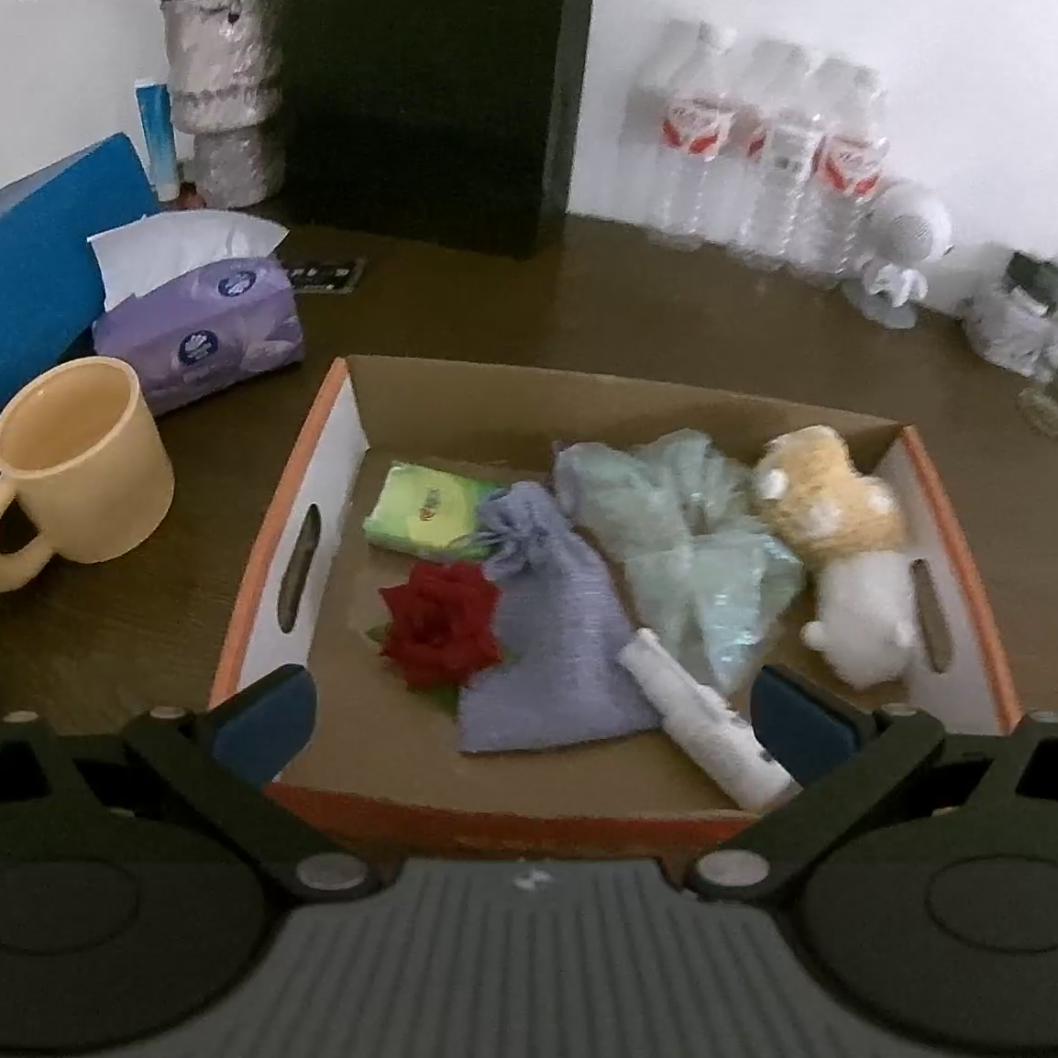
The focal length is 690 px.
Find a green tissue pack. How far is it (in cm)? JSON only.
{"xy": [426, 512], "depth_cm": 35.4}
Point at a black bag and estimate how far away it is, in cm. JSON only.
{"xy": [431, 62], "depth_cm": 46.5}
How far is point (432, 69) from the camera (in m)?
0.470
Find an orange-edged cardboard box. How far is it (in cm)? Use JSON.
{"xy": [321, 447], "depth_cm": 32.4}
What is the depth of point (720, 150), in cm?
54.7
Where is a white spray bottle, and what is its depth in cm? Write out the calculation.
Pixel: (710, 727)
Endpoints: (680, 749), (726, 703)
Span in pixels = √((726 - 680)² + (749 - 703)²) = 65 px
Physical span ≈ 2.9 cm
Distance from the camera = focal length × physical span / span in pixels = 690 × 2.9 / 65 = 30.8 cm
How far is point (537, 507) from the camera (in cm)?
34.7
